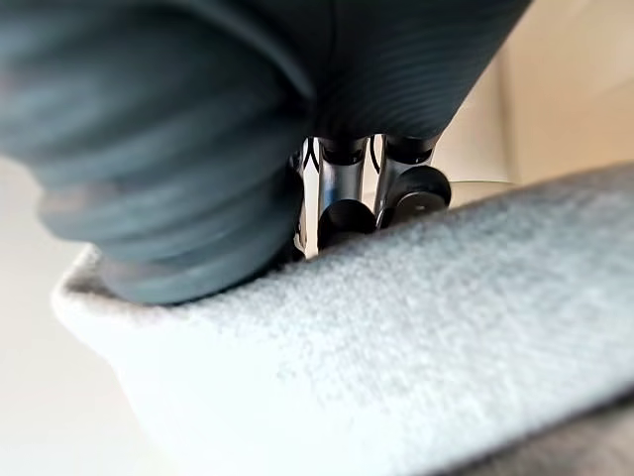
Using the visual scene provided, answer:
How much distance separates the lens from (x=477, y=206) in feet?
0.219

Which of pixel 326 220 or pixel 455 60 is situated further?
pixel 326 220

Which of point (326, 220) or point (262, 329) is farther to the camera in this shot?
point (326, 220)

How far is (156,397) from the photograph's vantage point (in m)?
0.066

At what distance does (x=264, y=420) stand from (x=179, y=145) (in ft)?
0.175

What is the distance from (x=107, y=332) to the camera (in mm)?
63

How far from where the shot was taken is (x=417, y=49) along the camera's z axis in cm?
5.6

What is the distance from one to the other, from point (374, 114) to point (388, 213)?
0.177 feet

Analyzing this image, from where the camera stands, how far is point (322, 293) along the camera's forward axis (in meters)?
0.062

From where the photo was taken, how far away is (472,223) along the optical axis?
6.4 centimetres

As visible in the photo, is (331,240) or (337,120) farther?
(331,240)

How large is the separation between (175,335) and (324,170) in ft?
0.325

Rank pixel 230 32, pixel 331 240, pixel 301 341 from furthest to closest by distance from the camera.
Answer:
pixel 331 240
pixel 301 341
pixel 230 32

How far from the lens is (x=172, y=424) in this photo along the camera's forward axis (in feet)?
0.216

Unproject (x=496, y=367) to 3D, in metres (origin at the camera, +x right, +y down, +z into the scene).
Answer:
(0.034, 0.021, 0.054)

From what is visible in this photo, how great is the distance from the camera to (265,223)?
0.063 metres

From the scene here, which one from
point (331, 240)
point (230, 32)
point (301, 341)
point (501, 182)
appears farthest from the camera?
point (501, 182)

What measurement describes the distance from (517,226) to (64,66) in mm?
79

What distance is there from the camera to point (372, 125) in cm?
8.0

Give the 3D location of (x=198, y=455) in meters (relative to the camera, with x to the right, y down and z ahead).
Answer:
(-0.024, 0.044, 0.065)

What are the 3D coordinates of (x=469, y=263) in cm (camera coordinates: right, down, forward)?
(3.2, 0.2, 6.0)

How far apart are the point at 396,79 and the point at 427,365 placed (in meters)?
0.058
